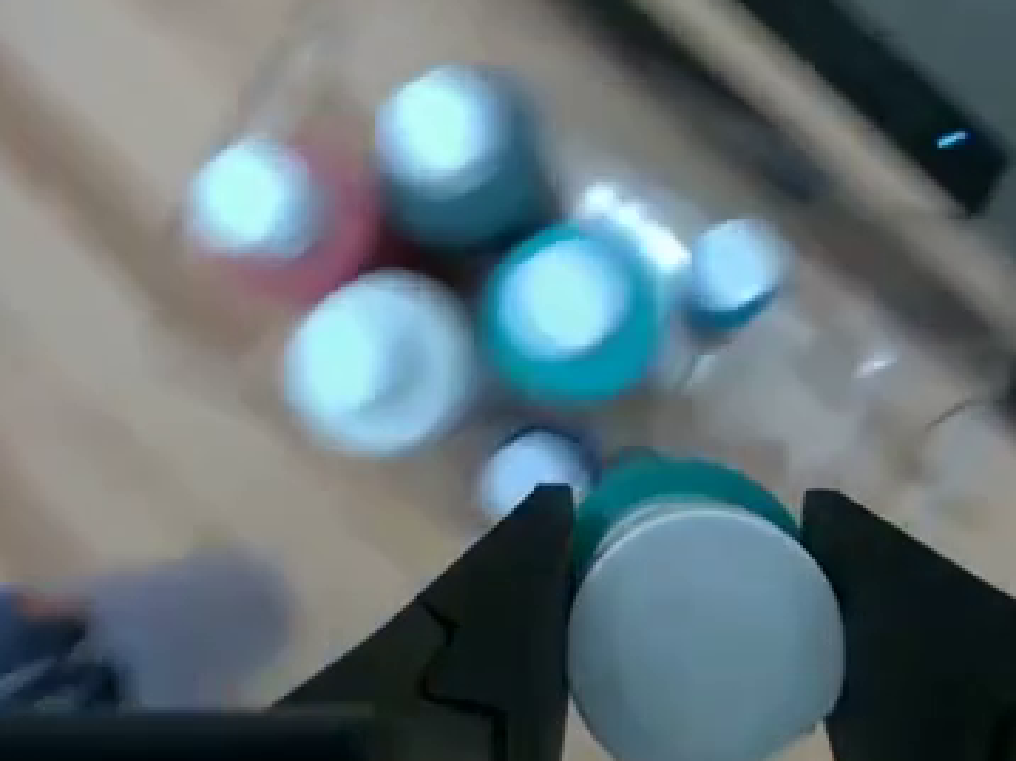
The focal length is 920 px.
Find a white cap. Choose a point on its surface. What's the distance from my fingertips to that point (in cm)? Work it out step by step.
Where the fingertips would meet: at (688, 531), depth ~ 10.9 cm
White cap: at (251, 214), depth ~ 23.5 cm
Ahead = object depth - fingertip depth = 23.5 - 10.9 = 12.6 cm
Right of the fingertips ~ -10.0 cm
Down from the fingertips ~ -6.0 cm
Total distance = sqrt(ahead**2 + right**2 + down**2) = sqrt(12.6**2 + (-10.0)**2 + (-6.0)**2) = 17.2 cm
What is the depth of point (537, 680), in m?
0.076
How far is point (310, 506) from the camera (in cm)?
40.0
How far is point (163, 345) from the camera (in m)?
0.407
